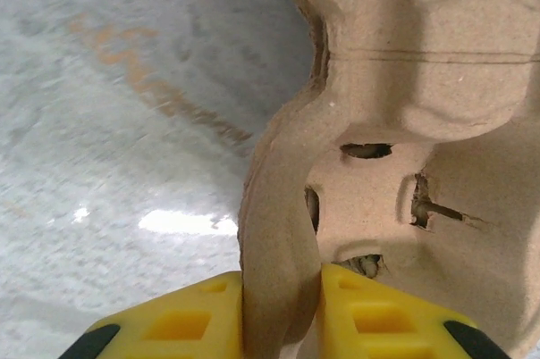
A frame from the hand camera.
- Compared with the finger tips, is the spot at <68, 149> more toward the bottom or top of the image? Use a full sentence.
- The spot at <68, 149> is closer to the top edge than the finger tips.
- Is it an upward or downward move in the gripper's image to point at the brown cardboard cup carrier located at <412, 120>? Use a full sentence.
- In the wrist camera frame, the gripper points at the brown cardboard cup carrier located at <412, 120> by going up.
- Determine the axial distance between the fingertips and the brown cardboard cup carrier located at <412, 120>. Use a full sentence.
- Along where the gripper points, the separation between its tips and the brown cardboard cup carrier located at <412, 120> is 0.6 cm.
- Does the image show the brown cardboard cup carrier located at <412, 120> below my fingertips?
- No.
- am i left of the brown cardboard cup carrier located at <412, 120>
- yes
